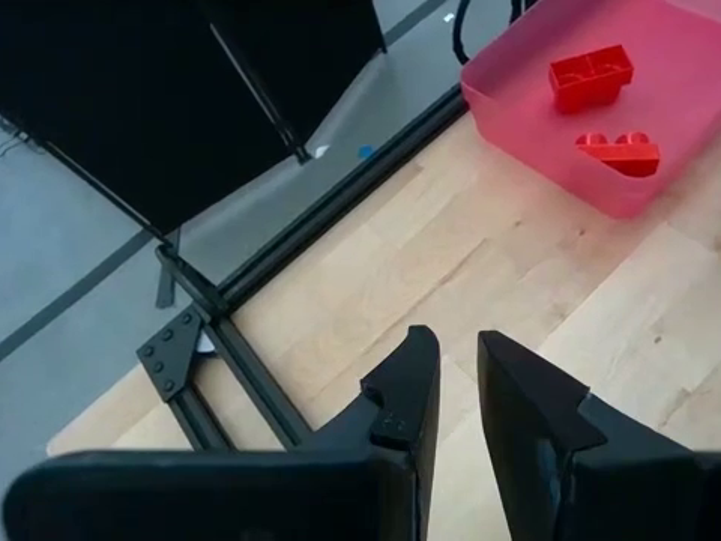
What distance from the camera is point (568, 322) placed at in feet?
1.135

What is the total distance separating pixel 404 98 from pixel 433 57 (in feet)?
0.709

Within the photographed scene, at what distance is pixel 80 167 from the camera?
1462 millimetres

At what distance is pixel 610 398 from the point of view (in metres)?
0.314

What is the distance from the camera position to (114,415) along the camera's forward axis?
1.434ft

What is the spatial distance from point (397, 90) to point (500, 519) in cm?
172.1

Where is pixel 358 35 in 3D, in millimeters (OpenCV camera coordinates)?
(-3, -858, 1787)

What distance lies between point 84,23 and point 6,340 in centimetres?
122.4

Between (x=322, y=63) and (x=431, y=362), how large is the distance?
5.825 feet

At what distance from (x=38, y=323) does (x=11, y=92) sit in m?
0.922

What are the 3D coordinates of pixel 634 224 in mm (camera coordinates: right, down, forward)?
(216, -36, 362)

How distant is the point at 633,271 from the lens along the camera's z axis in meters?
0.346

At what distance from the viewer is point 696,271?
13.03 inches

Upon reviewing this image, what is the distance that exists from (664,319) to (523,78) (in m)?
0.263

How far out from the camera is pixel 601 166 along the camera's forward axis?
0.326 m

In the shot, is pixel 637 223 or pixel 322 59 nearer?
pixel 637 223

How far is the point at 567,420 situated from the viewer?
0.063m

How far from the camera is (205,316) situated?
0.435 m

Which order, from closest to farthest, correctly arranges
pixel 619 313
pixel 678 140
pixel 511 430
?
1. pixel 511 430
2. pixel 619 313
3. pixel 678 140

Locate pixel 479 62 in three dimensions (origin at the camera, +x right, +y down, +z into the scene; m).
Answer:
(0.104, -0.179, 0.411)

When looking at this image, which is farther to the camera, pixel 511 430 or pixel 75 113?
pixel 75 113

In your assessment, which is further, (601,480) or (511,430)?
(511,430)

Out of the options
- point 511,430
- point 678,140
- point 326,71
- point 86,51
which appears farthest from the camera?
point 326,71
